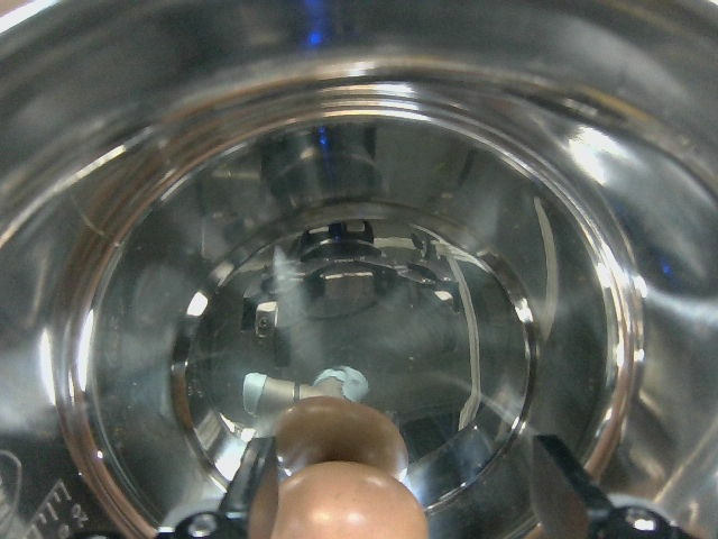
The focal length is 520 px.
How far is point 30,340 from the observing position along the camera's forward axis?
0.513ft

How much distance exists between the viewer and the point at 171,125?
0.169m

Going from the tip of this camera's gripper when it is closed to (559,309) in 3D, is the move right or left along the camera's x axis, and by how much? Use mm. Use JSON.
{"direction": "right", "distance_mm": 64}

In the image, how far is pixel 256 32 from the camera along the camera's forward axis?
0.155m

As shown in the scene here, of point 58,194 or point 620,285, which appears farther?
point 620,285

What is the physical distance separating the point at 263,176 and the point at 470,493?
0.504 ft

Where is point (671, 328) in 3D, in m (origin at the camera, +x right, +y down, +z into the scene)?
(0.101, 0.020, 0.171)

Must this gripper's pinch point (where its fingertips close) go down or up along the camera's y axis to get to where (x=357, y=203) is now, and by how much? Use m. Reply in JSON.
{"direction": "up", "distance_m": 0.084}

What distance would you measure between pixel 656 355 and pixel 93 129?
0.195 m

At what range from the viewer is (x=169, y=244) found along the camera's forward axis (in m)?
0.191

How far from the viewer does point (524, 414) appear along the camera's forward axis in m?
0.213

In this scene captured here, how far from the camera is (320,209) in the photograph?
0.208 m

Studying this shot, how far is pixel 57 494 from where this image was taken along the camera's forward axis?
0.161 m

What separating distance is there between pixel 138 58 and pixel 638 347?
0.185 m

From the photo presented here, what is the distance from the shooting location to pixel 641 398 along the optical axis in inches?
7.24

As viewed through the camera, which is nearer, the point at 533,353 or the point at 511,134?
the point at 511,134

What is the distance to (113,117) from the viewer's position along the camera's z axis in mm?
154

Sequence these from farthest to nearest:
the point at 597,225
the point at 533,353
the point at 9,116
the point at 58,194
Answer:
the point at 533,353 > the point at 597,225 > the point at 58,194 > the point at 9,116

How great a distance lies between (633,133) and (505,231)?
5.8 cm

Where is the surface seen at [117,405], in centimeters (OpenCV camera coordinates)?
(-8.9, 4.9, 18.7)

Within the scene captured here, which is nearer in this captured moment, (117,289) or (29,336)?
(29,336)

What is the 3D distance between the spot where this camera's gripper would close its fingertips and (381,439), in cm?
2.8

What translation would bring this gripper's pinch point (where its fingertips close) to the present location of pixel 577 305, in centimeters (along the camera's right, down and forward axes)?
(6.8, -4.4, 3.4)

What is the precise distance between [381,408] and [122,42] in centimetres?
16.3

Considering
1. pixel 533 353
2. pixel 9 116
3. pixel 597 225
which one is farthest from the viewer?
pixel 533 353

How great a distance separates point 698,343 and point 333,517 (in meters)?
0.123

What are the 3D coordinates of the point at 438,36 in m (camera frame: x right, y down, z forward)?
(0.023, -0.072, 0.161)
